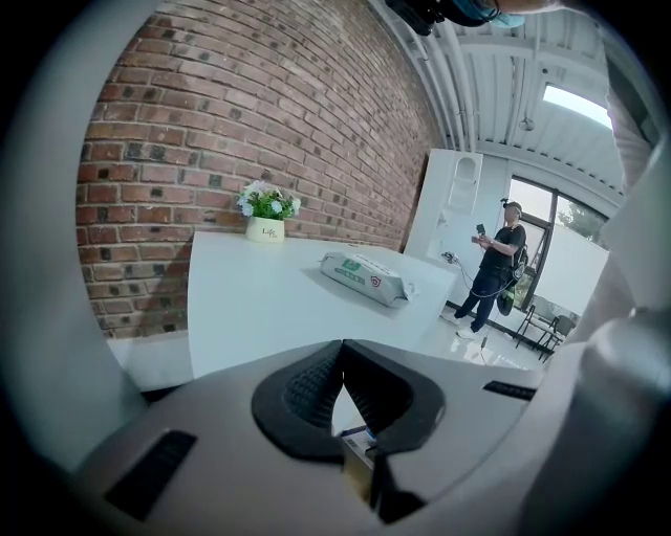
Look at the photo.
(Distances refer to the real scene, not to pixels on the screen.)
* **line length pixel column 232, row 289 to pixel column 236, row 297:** 23 millimeters
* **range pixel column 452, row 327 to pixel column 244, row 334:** 2296 millimeters
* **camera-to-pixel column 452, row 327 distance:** 1681 millimeters
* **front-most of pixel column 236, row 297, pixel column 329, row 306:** Pixel column 236, row 297
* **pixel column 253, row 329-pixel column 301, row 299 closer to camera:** Pixel column 253, row 329
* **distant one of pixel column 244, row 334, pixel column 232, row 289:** Pixel column 232, row 289
